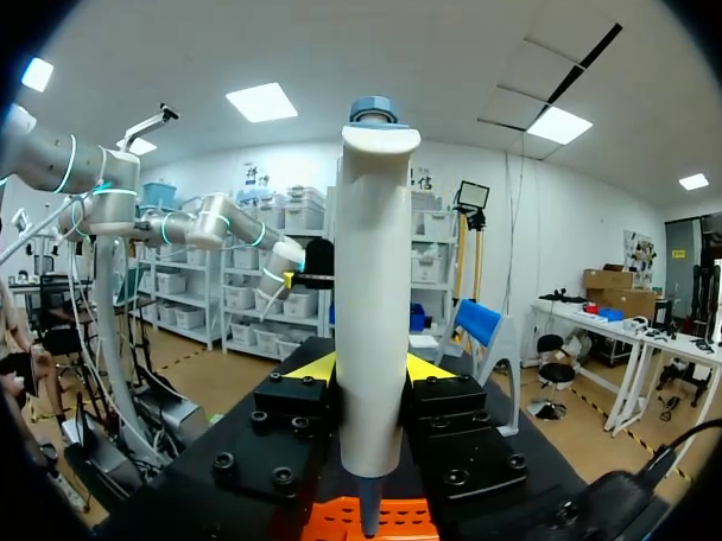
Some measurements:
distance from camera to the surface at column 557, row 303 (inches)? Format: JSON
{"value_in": 75.0}
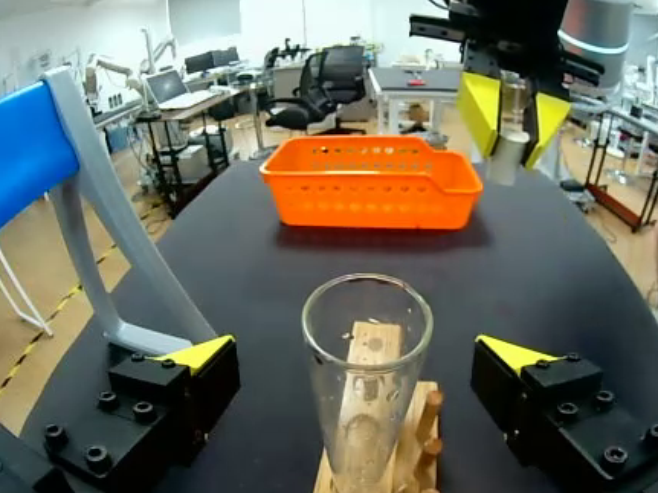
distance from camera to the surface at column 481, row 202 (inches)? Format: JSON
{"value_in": 18.8}
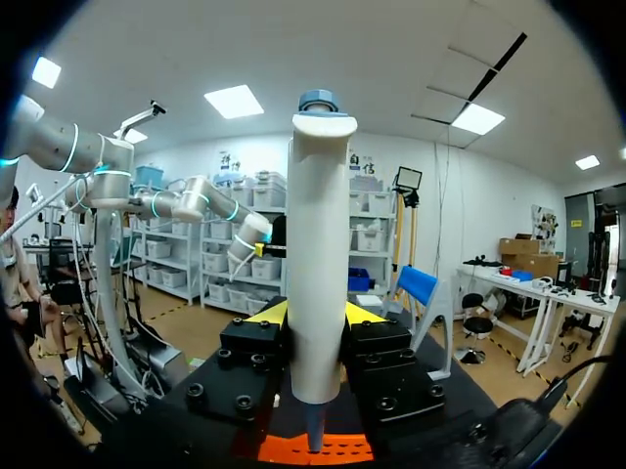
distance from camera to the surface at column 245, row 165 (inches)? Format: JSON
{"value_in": 115.1}
